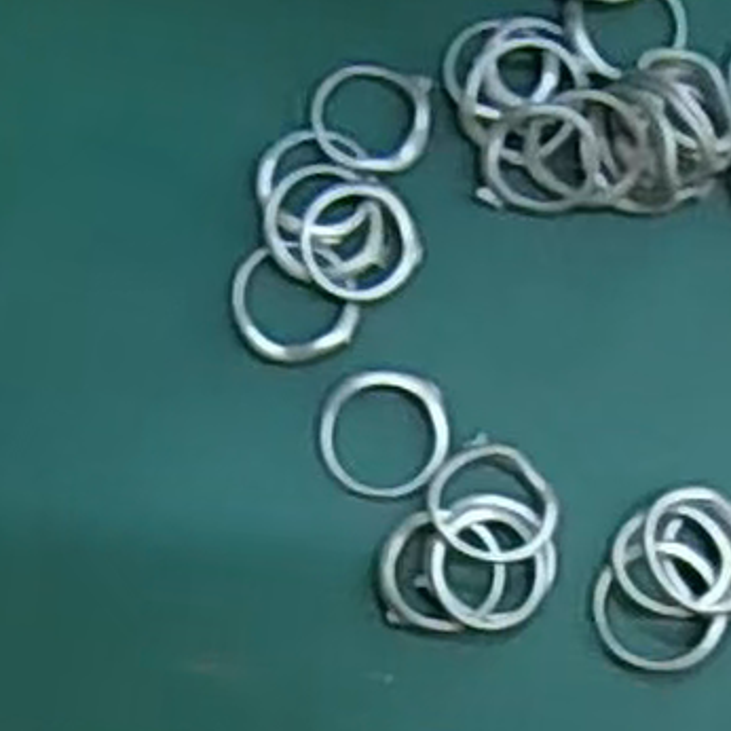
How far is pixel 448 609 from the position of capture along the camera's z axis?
261 millimetres

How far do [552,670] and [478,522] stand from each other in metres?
0.028

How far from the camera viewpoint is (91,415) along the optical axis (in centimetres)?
26.9

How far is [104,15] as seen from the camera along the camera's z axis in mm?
280

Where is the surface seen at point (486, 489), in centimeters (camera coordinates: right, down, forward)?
(2.1, 2.1, 26.6)

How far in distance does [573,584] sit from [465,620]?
0.020m

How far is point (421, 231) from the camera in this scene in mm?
274

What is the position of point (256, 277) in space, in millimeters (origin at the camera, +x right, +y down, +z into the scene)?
(-19, -15, 271)

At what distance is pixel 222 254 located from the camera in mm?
272

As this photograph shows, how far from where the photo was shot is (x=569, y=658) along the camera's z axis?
10.37 inches

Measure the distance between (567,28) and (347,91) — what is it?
0.041 metres

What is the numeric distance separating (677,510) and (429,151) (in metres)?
0.075

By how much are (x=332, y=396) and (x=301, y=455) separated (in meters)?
0.012

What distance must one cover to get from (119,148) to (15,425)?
0.170 ft

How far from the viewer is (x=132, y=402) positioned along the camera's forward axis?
269 mm

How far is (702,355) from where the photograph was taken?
275mm

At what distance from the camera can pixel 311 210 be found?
271mm

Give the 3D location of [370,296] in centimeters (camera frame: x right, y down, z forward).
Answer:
(0.1, -1.2, 27.1)
